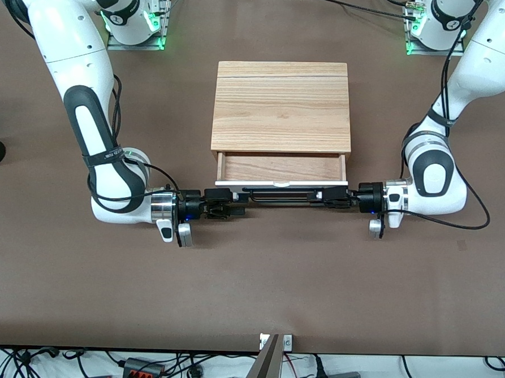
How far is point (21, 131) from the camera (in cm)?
117.0
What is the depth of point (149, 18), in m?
1.251
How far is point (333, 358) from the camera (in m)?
0.963
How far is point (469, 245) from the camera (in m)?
1.047
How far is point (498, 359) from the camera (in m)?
0.956
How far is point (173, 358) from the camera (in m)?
0.960
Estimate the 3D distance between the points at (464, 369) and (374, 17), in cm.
112.9
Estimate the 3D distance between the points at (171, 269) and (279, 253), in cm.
30.3
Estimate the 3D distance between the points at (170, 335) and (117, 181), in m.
0.484
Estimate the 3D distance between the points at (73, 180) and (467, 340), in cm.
120.0
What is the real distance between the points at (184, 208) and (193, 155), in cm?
30.9
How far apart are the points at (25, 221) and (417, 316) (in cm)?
113.7
